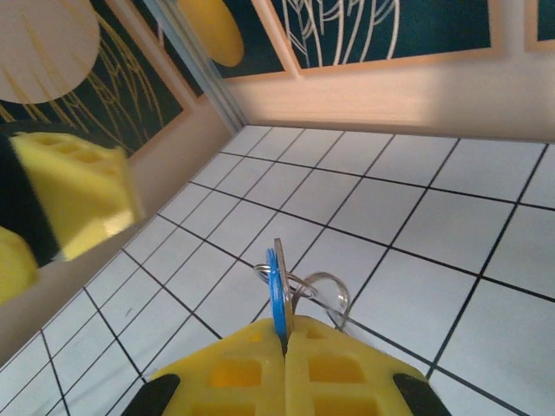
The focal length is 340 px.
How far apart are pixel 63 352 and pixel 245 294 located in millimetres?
344

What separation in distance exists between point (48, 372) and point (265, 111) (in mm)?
634

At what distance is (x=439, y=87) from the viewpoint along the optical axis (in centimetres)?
46.2

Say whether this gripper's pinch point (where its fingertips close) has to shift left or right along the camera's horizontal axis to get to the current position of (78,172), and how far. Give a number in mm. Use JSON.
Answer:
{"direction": "left", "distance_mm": 75}

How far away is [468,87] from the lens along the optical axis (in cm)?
43.6

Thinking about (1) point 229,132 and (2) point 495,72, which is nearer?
(2) point 495,72

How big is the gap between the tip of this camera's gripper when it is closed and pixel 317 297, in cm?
31.8

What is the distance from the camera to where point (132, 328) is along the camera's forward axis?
1.701ft

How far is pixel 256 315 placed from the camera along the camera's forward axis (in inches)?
16.83

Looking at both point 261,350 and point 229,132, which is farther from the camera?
point 229,132

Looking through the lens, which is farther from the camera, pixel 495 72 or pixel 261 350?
pixel 495 72

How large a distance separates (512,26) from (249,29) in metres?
0.418

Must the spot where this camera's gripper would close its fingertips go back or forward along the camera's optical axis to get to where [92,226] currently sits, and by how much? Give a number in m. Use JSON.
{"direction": "forward", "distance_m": 0.043}

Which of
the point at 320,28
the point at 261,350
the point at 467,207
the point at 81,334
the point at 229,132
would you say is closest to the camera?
the point at 261,350

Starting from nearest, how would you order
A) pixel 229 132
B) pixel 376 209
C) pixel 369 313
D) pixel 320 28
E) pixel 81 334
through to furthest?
pixel 369 313 < pixel 376 209 < pixel 320 28 < pixel 81 334 < pixel 229 132

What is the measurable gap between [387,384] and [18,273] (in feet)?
0.304

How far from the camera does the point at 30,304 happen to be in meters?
0.658

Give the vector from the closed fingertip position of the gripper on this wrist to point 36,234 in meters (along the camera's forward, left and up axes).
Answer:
(0.065, 0.114, 0.024)

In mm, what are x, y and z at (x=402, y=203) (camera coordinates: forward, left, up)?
(441, -162, 11)

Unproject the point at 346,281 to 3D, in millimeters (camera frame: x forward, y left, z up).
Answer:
(401, -81, -81)

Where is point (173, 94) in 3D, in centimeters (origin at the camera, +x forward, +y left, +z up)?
(76.2, 23.3, 26.1)

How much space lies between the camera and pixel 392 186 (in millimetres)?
468

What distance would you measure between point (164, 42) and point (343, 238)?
0.586 meters

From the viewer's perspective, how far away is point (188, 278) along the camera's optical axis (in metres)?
0.537

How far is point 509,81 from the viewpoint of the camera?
40.1 centimetres

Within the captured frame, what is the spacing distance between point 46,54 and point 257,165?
422mm

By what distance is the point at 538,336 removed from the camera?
278 mm
